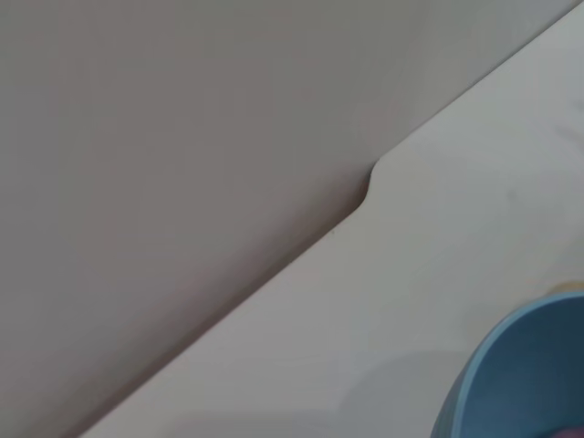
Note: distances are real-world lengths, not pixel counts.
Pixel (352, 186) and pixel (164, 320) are 7.3 inches apart.
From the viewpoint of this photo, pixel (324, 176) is 16.3 inches away.
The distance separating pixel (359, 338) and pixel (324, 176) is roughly 4.9 inches.
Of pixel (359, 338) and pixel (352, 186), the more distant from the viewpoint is pixel (352, 186).
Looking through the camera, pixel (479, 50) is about 19.2 inches away.
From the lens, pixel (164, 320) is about 14.4 inches away.
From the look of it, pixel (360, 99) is 15.5 inches from the camera.
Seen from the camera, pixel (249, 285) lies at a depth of 16.4 inches.
